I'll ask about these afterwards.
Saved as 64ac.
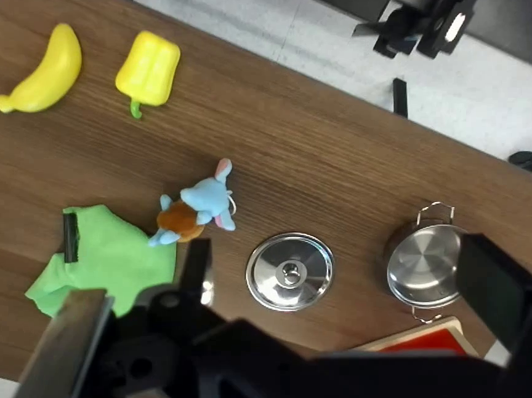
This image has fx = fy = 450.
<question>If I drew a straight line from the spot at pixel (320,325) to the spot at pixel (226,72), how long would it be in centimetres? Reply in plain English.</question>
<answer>Approximately 30.1 centimetres.</answer>
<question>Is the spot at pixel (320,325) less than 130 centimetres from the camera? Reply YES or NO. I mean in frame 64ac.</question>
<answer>YES</answer>
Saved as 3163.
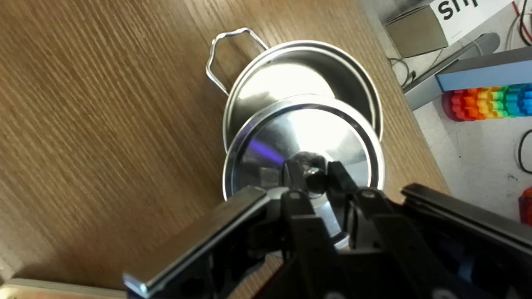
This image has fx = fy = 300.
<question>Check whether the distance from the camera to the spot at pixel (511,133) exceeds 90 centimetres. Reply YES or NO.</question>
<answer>YES</answer>
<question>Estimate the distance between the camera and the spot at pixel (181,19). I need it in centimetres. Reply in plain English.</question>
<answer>Roughly 19.1 centimetres from the viewpoint.</answer>
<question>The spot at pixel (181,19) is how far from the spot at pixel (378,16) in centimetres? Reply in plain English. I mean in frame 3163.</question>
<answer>101.9 centimetres or so.</answer>
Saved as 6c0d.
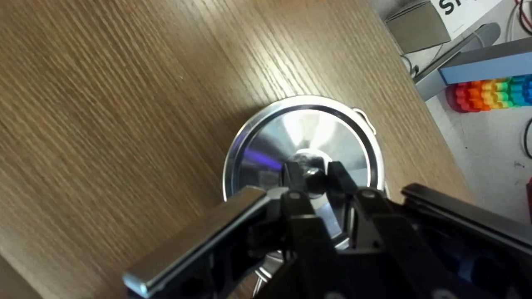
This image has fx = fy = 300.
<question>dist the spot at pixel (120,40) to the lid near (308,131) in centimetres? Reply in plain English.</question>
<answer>About 12.5 centimetres apart.</answer>
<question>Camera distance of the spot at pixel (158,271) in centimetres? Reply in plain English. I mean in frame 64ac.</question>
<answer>The spot at pixel (158,271) sits about 45.2 centimetres away.</answer>
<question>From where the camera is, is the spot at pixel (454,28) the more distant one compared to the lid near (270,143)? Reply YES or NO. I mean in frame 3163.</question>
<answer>YES</answer>
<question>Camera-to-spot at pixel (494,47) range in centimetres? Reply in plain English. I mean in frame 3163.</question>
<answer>Depth: 115.6 centimetres.</answer>
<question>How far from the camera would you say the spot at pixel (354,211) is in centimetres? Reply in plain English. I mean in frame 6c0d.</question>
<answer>It's roughly 12.8 centimetres from the lens.</answer>
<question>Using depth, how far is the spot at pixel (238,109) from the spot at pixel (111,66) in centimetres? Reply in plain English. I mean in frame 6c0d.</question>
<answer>About 8.0 centimetres.</answer>
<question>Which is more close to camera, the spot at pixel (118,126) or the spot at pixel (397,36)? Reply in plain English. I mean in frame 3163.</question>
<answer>I'd say the spot at pixel (118,126).</answer>
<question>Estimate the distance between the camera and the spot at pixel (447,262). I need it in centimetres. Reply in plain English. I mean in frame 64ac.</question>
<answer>Depth: 49.6 centimetres.</answer>
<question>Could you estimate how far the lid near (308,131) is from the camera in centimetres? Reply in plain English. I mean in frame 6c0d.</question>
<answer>Close to 18.1 centimetres.</answer>
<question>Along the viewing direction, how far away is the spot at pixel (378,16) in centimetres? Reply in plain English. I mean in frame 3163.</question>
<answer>It's roughly 103.5 centimetres from the lens.</answer>
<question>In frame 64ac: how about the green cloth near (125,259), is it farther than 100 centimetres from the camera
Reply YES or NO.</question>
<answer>NO</answer>
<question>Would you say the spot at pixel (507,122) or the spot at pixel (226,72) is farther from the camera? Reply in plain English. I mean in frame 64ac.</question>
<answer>That would be the spot at pixel (507,122).</answer>
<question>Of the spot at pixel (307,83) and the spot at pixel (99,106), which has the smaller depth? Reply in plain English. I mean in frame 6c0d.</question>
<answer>That would be the spot at pixel (99,106).</answer>
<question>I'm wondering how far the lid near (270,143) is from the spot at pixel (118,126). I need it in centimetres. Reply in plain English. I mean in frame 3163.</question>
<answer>approx 9.6 centimetres</answer>
